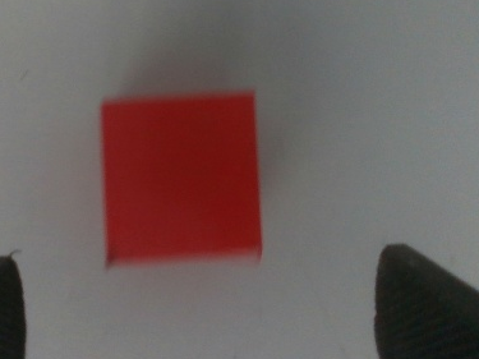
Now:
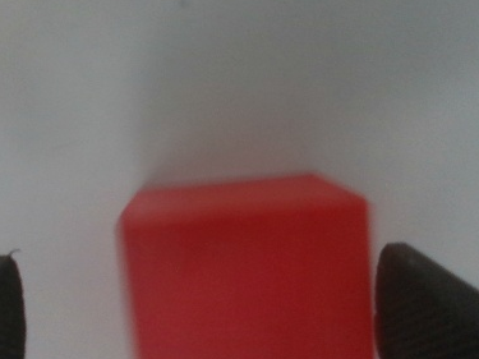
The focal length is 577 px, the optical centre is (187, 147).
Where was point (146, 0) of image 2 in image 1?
hidden
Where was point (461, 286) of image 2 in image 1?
on the gripper
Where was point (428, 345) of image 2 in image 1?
on the gripper
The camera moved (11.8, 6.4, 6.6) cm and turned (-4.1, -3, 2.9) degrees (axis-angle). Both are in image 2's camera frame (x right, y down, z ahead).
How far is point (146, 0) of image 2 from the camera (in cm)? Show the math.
In image 1: hidden, so can't triangulate
Depth ≈ 16.6 cm
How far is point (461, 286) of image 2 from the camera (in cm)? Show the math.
In image 1: it moves with the camera, so can't triangulate
Depth ≈ 9.6 cm
